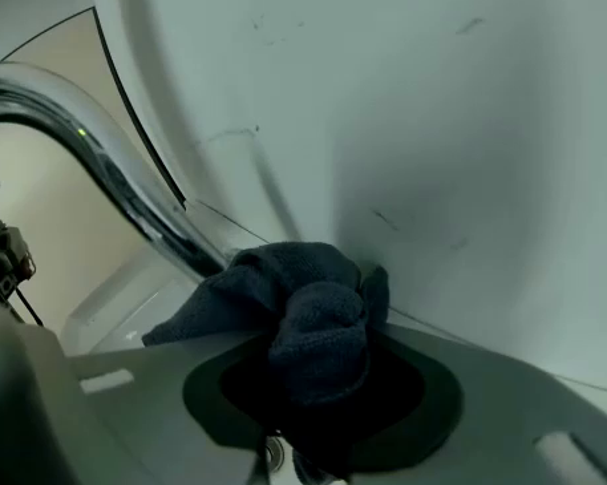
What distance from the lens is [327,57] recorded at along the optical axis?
0.057 metres

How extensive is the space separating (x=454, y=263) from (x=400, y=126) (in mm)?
62

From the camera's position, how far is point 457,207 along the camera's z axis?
59 millimetres

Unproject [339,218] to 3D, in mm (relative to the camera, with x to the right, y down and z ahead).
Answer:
(21, -14, 115)

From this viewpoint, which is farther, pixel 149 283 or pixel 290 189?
pixel 149 283

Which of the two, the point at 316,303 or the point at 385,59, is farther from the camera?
the point at 316,303

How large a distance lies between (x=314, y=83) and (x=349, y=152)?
0.112 feet

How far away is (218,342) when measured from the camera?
0.080m

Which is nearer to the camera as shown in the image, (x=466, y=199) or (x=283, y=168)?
(x=466, y=199)

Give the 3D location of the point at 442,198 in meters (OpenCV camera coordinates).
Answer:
(0.050, -0.015, 0.061)

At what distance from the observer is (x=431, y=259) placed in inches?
3.24

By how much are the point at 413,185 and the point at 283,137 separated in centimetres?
7.8

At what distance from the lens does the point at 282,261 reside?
0.327 feet

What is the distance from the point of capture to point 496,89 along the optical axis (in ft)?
0.093

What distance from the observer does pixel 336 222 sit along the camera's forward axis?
11.9 centimetres

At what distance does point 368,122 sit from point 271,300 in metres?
0.091

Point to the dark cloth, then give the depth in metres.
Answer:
(306, 316), 0.079 metres

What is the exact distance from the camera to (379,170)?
0.075 meters
